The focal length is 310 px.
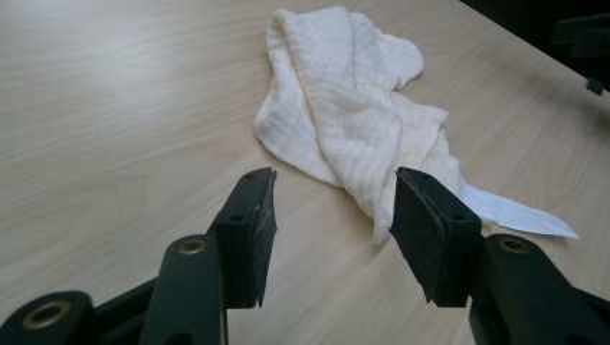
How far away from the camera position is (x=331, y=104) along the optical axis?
21.6 centimetres

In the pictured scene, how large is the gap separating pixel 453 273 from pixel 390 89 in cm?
22.2

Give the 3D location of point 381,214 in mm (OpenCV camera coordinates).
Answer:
(45, 25, 183)

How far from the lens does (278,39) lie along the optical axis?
0.843ft

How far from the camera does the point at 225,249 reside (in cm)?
7.4

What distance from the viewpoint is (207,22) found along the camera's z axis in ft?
0.913

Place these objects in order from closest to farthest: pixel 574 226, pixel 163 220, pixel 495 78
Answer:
pixel 163 220
pixel 574 226
pixel 495 78

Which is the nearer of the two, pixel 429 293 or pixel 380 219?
pixel 429 293

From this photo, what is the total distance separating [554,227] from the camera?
8.93 inches

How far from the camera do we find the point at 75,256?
0.139 m

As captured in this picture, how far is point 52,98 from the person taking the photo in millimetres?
186

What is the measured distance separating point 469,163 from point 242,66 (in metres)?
0.202

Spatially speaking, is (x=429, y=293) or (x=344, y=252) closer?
(x=429, y=293)

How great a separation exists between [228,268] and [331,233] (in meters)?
0.112

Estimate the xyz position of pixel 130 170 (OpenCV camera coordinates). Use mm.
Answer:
(-97, -1, 171)

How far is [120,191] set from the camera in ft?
0.533

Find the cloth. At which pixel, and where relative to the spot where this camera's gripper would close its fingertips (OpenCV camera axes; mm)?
(353, 114), offset (23, -48, 101)

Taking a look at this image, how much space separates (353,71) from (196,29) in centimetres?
14.2
